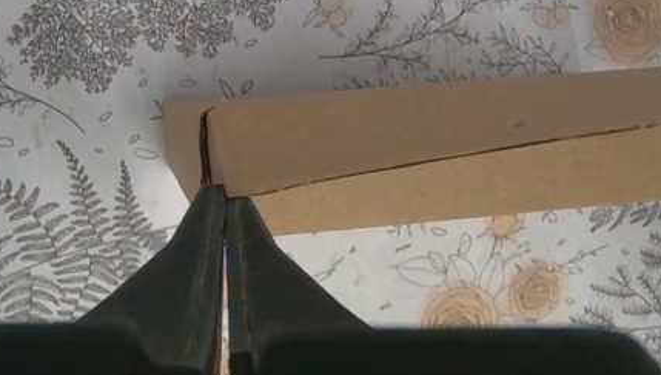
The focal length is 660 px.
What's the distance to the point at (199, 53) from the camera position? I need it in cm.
28.1cm
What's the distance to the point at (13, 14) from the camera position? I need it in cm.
25.5cm
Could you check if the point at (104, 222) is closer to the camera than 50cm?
Yes
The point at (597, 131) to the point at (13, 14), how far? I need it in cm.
22.1cm
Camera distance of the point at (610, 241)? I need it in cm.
35.3cm
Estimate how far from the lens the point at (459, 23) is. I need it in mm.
315mm
